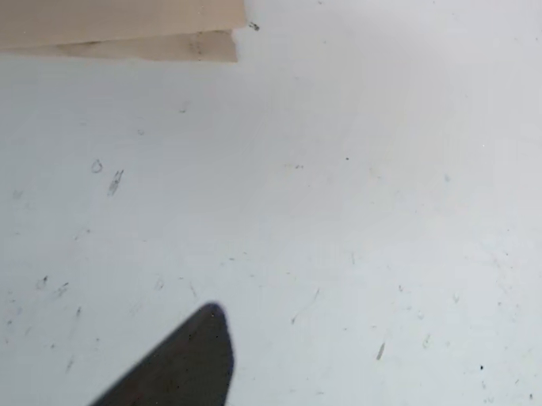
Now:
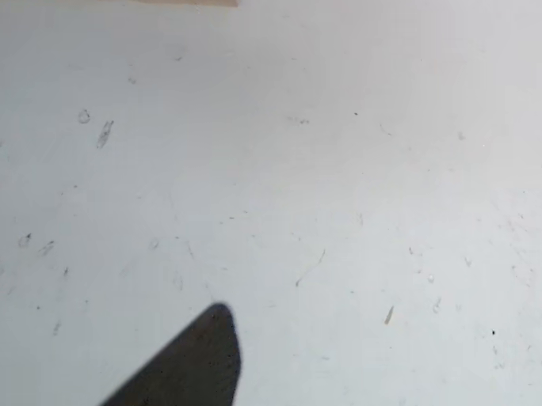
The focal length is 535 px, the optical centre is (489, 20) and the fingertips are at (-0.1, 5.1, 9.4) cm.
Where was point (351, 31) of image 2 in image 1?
[342, 81]
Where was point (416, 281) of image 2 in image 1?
[406, 318]
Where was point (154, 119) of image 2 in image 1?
[159, 168]
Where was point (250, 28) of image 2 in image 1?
[248, 81]
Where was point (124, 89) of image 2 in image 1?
[132, 141]
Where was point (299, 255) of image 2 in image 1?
[294, 293]
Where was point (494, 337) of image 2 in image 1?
[482, 372]
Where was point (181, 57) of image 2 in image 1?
[185, 109]
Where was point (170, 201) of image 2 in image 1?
[175, 244]
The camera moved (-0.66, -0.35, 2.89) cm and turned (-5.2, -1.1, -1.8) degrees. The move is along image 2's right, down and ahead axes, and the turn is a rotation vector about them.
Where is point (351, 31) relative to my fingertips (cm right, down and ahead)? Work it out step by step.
Match in image 1: (342, 81)
Lens distortion: small
With the camera's turn undone = (342, 81) rotated by (5.2, 1.1, 1.8) degrees = (353, 28)
Shift in y = 28 − 31 = -3 px, too small to triangulate
Estimated depth ≈ 33.0 cm
Right of the camera = (x − centre x) × depth ÷ focal length = (351 − 489) × 33.0 ÷ 535 = -8.5 cm
Down from the camera = (y − centre y) × depth ÷ focal length = (31 − 20) × 33.0 ÷ 535 = 0.7 cm
From the fingertips = (right, down, depth) − fingertips = (-8.5, 0.7, 33.0) − (-0.1, 5.1, 9.4) = (-8.4, -4.4, 23.6) cm
Between the fingers? no
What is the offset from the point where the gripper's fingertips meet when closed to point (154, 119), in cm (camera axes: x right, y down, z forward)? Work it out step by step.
Match in image 1: (159, 168)
Lens distortion: small
With the camera's turn undone = (159, 168) rotated by (5.2, 1.1, 1.8) degrees = (176, 106)
Shift in x = 176 − 154 = 22 px
Pixels from centre = 176 − 489 = -313 px
Depth = (focal length × move right − pixels from centre × move ahead) ÷ shift = (535 × (-0.66) − (-313) × 2.89) ÷ 22 = (-353.1 − (-904.57)) ÷ 22 = 551.47 ÷ 22 = 25.1 cm
Right of the camera ≈ -15.8 cm
Down from the camera ≈ 4.4 cm
From the fingertips = (right, down, depth) − fingertips = (-15.8, 4.4, 25.1) − (-0.1, 5.1, 9.4) = (-15.7, -0.7, 15.7) cm
Between the fingers? no
